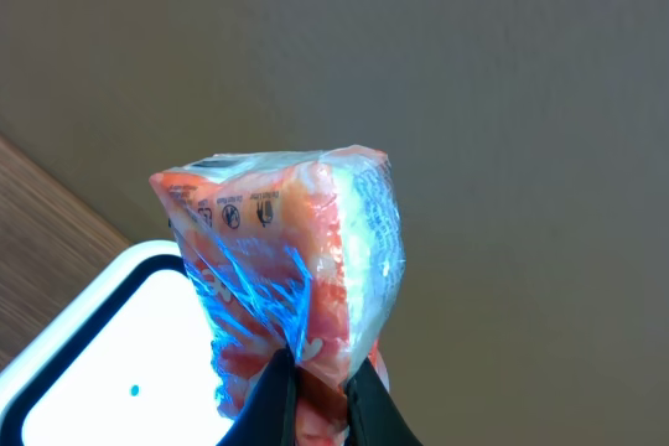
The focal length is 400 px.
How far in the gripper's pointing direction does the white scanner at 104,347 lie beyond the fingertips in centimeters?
about 3.8 centimetres

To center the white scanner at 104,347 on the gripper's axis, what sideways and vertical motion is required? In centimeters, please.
7.7 centimetres to the left / 2.8 centimetres down

